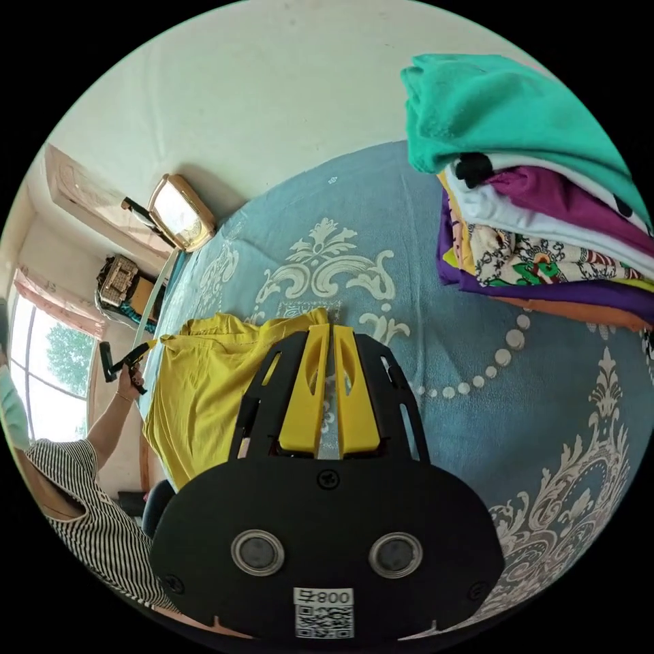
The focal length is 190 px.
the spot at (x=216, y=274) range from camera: 0.595 meters
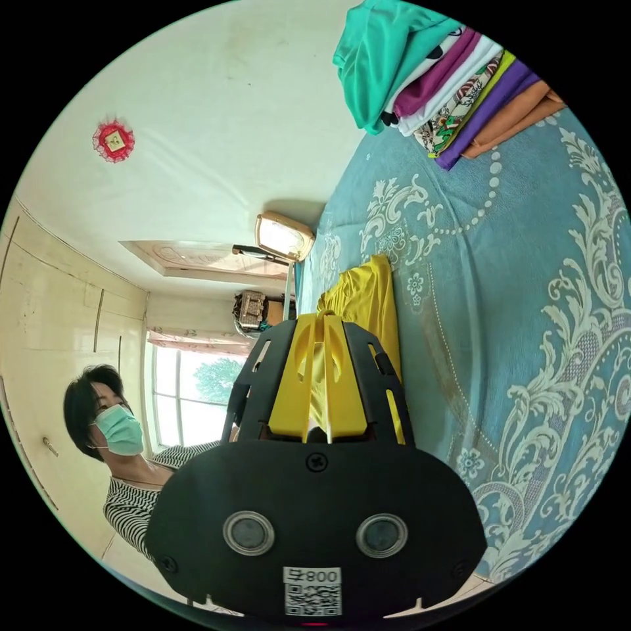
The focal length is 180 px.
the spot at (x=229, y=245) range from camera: 1.709 meters
